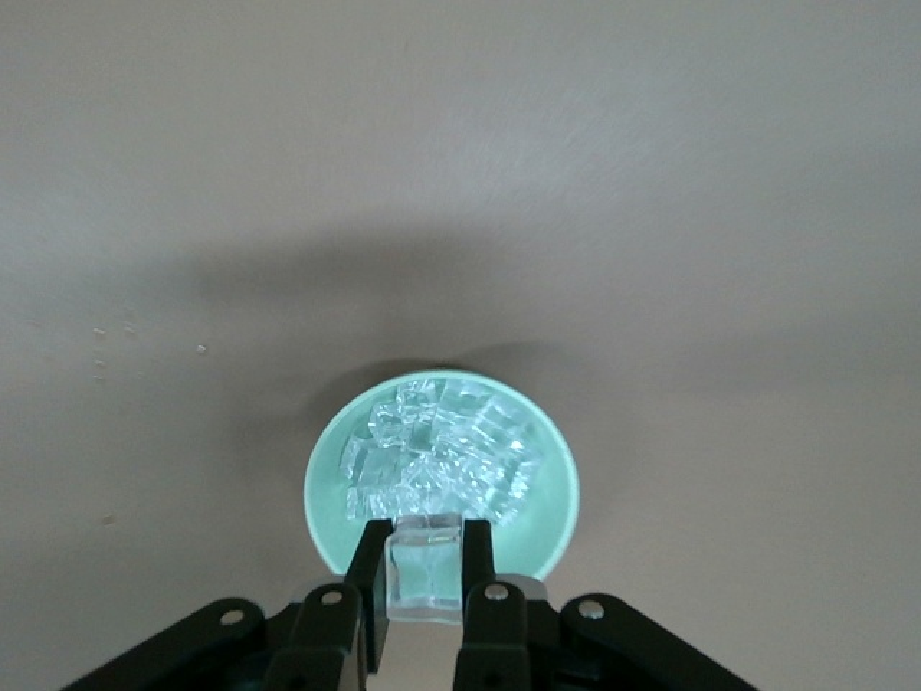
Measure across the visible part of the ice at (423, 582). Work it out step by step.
Physical size: about 2.6 cm
Opposite edges: (423, 516), (423, 619)
Size in the image = 619 - 516 = 103 px
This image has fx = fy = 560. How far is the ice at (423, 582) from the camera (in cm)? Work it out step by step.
Distance from the camera = focal length * physical size / size in the image = 560 * 2.6 / 103 = 14.1 cm
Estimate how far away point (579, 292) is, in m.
0.30
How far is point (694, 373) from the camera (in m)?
0.31
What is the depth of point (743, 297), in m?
0.30
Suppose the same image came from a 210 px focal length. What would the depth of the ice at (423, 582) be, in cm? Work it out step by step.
Distance from the camera = focal length * physical size / size in the image = 210 * 2.6 / 103 = 5.3 cm
